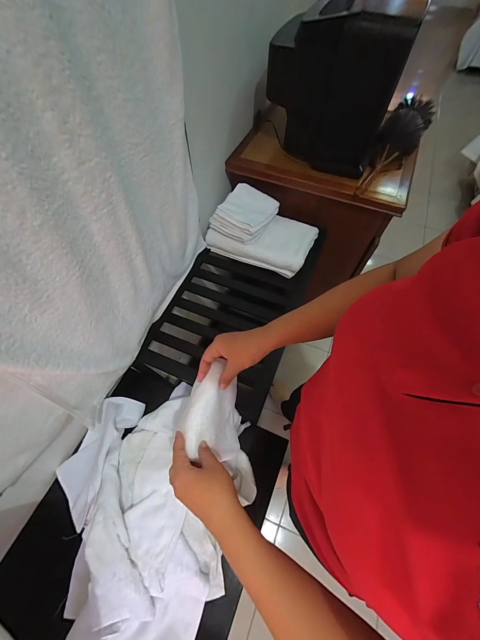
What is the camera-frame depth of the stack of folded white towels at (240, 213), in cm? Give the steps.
Edges: (259, 190), (229, 237)
True span across the line of sight ≈ 18.4 cm
Apparent span = √((259 - 229)² + (237 - 190)²) = 56 px
Focal length ≈ 270 px
Depth = focal length × true span / apparent span = 270 × 18.4 / 56 = 88.7 cm
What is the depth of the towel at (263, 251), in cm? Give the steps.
Edges: (207, 229), (303, 263)
True span across the line of sight ≈ 35.5 cm
Apparent span = √((303 - 207)² + (263 - 229)²) = 102 px
Depth = focal length × true span / apparent span = 270 × 35.5 / 102 = 94.0 cm
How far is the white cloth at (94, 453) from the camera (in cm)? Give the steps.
Edges: (142, 403), (75, 529)
True span across the line of sight ≈ 34.0 cm
Apparent span = √((142 - 75)² + (529 - 403)²) = 143 px
Depth = focal length × true span / apparent span = 270 × 34.0 / 143 = 64.2 cm
